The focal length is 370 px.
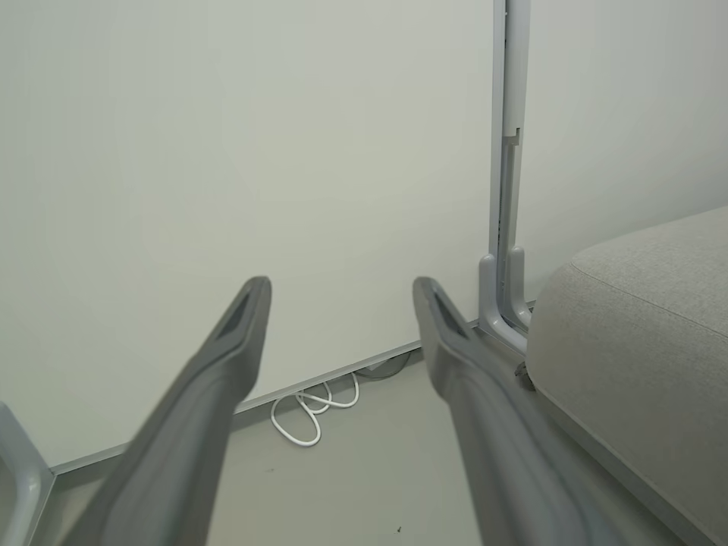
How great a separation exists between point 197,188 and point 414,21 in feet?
1.459

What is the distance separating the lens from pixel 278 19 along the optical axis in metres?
0.519

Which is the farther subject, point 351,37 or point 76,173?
point 351,37

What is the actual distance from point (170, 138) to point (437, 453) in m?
0.690

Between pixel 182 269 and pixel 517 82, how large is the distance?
2.319 ft

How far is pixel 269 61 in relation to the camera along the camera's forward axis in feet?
1.757

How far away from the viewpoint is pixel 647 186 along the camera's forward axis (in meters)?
0.956

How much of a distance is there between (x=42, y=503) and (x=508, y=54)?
3.796 ft

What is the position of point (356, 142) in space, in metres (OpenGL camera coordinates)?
(-0.012, 0.226, -0.632)

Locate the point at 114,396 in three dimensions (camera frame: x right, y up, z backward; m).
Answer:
(-0.439, -0.218, -0.635)

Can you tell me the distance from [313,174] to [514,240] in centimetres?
50.1

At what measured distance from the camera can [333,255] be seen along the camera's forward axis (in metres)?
0.695

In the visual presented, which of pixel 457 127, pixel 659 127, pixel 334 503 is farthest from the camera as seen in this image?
pixel 659 127

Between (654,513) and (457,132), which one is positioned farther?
(457,132)

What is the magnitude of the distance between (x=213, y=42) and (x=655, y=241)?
704mm

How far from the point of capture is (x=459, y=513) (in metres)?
0.584

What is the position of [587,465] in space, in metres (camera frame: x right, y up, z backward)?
(0.367, -0.318, -0.615)

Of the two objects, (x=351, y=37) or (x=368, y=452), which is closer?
(x=351, y=37)

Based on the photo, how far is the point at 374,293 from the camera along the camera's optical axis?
76.4 centimetres

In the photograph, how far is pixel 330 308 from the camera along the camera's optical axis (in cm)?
73.6

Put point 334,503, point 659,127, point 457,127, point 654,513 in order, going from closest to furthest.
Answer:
point 654,513 < point 334,503 < point 457,127 < point 659,127

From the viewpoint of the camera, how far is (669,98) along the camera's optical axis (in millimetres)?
867

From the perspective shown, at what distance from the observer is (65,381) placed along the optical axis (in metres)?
0.595
